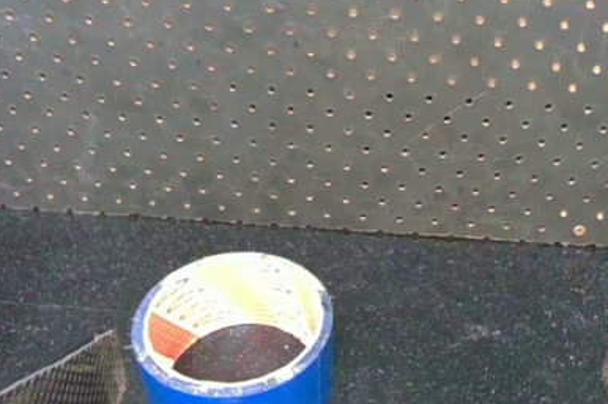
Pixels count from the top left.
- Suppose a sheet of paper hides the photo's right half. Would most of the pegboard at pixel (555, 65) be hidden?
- yes
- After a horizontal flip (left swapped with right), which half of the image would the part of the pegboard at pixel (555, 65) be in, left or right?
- left
